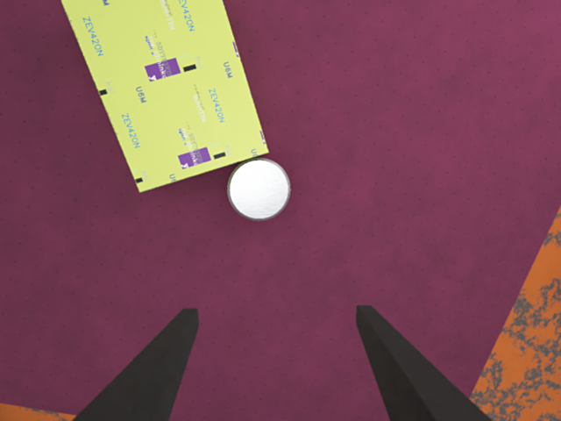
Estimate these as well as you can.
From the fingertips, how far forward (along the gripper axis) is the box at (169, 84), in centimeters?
25 centimeters ahead.
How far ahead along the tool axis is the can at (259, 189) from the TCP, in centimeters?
About 27 centimeters along the axis.
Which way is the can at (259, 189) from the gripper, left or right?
From what I can see, left.
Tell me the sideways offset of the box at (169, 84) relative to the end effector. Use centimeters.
Best guess: 12 centimeters left.
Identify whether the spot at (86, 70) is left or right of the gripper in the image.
The spot at (86, 70)? left.
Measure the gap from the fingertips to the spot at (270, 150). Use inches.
I estimate 12 inches.
